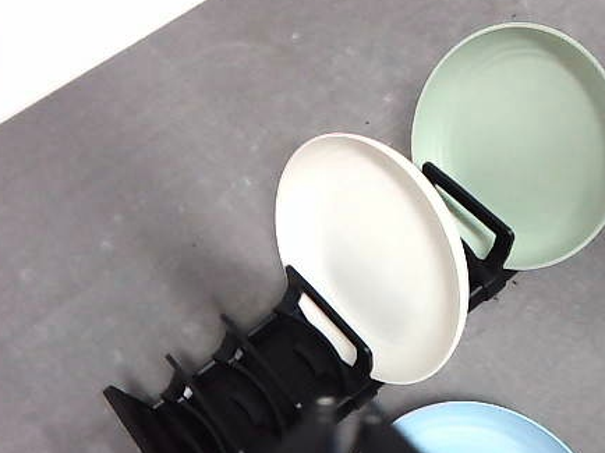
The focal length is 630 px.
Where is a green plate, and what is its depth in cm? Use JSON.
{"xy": [519, 113], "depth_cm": 53.7}
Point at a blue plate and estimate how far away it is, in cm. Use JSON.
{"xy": [494, 450], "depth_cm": 50.9}
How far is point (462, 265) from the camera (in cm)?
41.8
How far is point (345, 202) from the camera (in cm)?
50.4
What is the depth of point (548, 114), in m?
0.520
